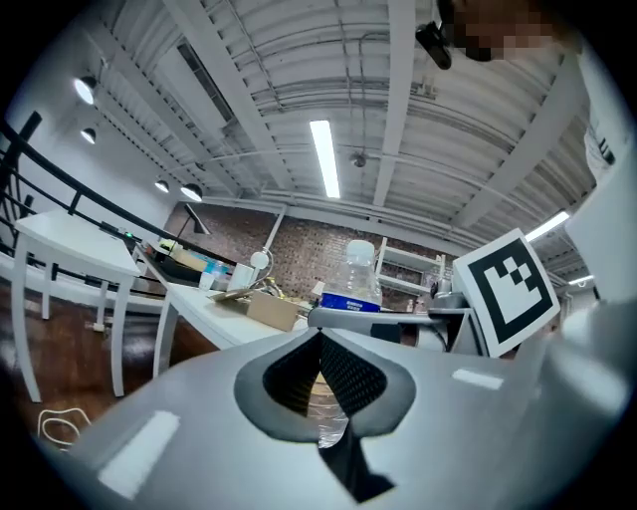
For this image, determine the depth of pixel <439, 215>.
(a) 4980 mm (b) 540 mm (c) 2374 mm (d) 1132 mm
c
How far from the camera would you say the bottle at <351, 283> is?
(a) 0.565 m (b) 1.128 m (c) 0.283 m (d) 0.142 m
d
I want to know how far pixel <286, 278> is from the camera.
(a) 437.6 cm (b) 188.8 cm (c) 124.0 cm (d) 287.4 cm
d
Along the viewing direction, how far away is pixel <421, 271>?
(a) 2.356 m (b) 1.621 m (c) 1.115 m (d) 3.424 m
a
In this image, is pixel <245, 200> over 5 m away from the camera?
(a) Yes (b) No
b
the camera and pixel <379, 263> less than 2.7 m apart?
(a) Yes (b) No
a
